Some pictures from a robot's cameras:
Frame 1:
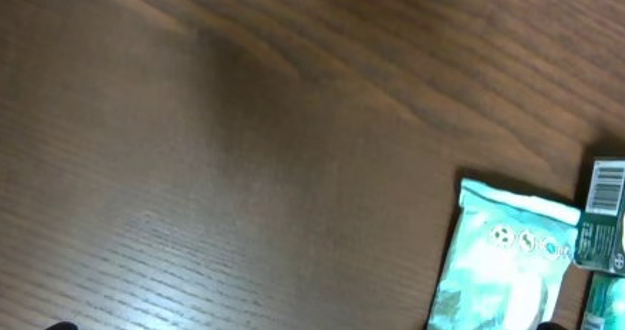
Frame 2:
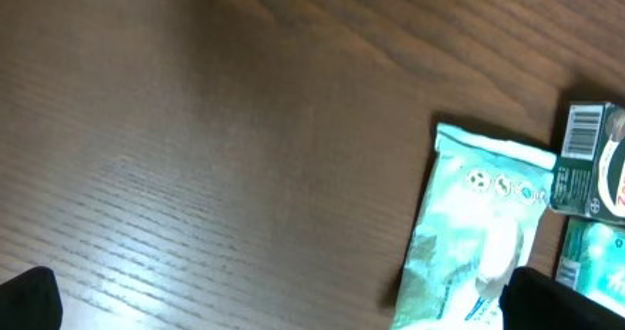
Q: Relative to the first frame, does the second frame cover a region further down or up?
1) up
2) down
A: 2) down
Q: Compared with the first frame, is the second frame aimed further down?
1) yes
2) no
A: 1) yes
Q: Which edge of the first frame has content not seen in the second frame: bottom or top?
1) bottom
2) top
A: 2) top
